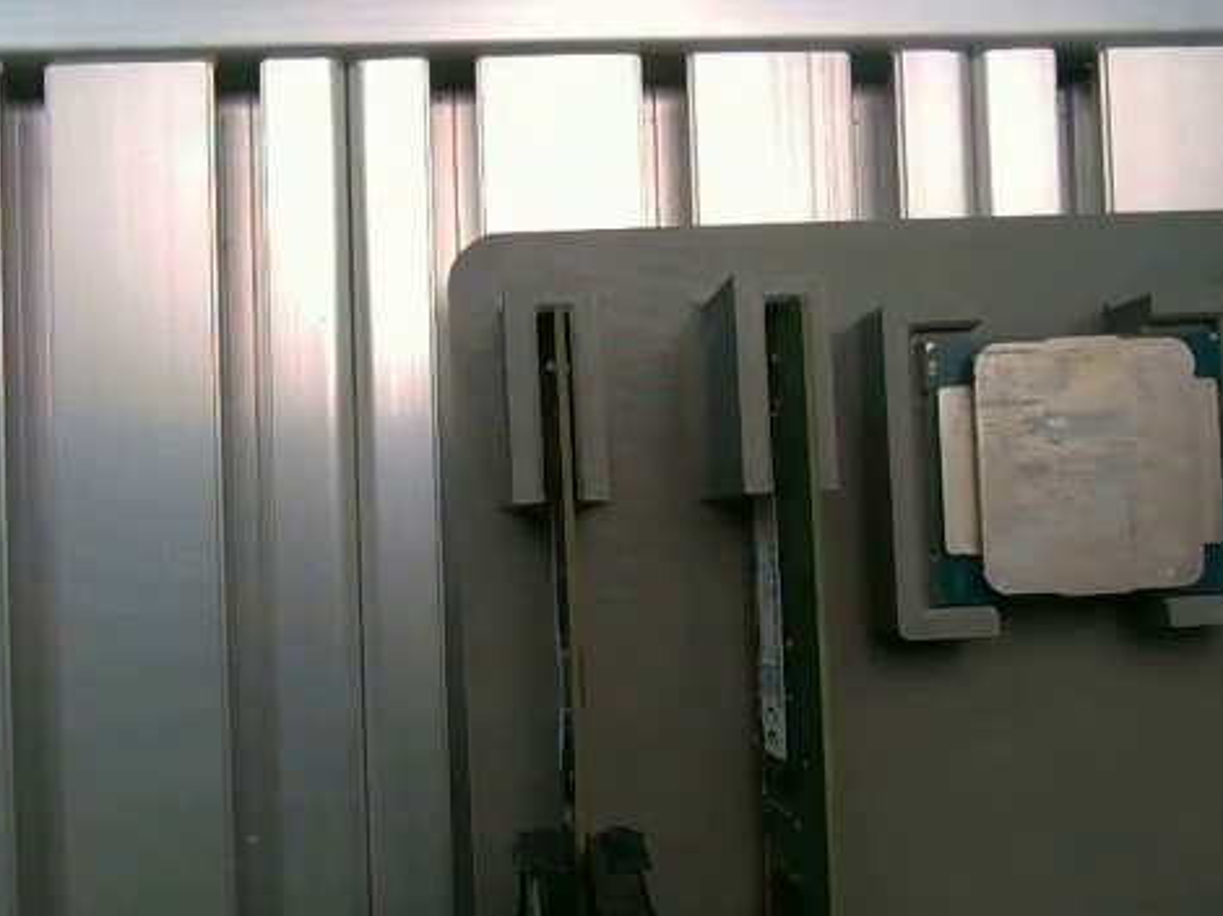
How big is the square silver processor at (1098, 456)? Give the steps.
Physical span ≈ 4.3 cm
Edge pixels: (1091, 336), (1106, 590)
Apparent span = √((1106 - 1091)² + (590 - 336)²) = 254 px
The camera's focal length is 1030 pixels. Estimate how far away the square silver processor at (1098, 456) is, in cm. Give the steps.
Distance = focal length · physical span / apparent span = 1030 · 4.3 / 254 = 17.4 cm
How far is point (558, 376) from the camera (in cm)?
16.6
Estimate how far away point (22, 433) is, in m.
0.190
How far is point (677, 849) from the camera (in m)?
0.182
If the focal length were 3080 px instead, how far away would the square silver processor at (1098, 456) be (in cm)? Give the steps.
Distance = focal length · physical span / apparent span = 3080 · 4.3 / 254 = 52.1 cm
